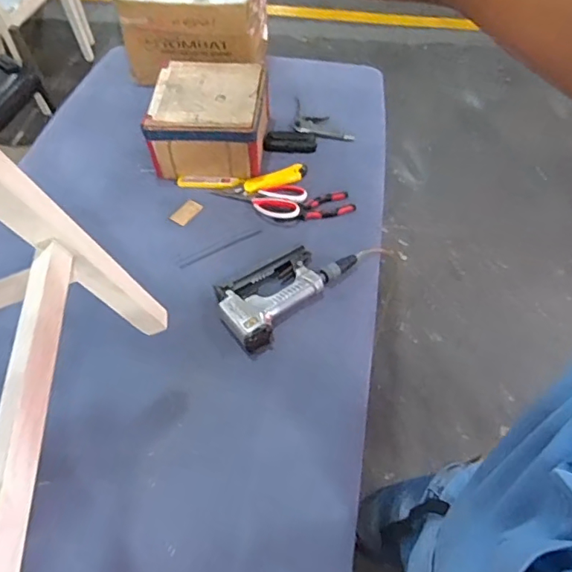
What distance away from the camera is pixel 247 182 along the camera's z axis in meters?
1.04

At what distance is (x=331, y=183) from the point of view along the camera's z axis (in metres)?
1.05

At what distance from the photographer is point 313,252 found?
927 mm

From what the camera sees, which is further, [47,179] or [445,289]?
[445,289]

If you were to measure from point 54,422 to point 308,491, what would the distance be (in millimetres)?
377

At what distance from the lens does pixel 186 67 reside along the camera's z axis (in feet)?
3.50

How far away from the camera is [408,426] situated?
5.139 ft

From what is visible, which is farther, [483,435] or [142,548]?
[483,435]

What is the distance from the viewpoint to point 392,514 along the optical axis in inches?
29.26

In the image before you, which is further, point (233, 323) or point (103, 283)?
point (233, 323)

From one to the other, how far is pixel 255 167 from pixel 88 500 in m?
0.67

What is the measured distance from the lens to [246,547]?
659 mm

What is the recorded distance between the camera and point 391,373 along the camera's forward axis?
1.68 meters

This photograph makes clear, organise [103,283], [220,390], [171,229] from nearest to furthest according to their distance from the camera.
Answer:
1. [103,283]
2. [220,390]
3. [171,229]

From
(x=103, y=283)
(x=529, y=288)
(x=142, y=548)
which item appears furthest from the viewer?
(x=529, y=288)

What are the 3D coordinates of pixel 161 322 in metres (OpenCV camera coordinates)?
(-0.159, 0.047, 0.659)

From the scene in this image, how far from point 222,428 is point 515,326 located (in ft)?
4.43

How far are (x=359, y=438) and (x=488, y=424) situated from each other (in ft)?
3.16

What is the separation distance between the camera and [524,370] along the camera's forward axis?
1.69 m

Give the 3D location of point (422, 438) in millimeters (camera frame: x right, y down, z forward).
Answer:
(413, 460, 1543)

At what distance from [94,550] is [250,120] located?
2.410 ft

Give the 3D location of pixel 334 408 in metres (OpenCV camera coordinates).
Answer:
(0.077, 0.195, 0.816)

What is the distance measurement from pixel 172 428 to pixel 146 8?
90.3cm
